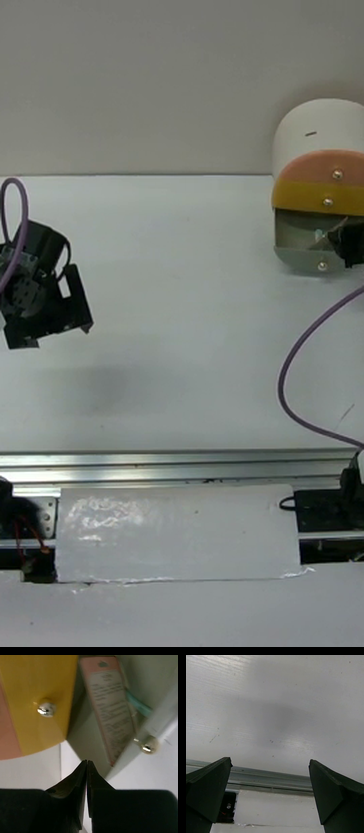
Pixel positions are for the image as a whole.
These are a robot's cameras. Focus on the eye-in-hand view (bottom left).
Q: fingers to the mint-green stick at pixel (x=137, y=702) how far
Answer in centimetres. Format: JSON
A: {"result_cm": 11.4}
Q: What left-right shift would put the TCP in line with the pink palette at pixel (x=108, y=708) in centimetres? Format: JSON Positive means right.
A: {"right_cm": 2.4}
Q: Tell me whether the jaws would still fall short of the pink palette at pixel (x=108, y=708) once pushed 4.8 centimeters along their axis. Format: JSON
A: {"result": true}
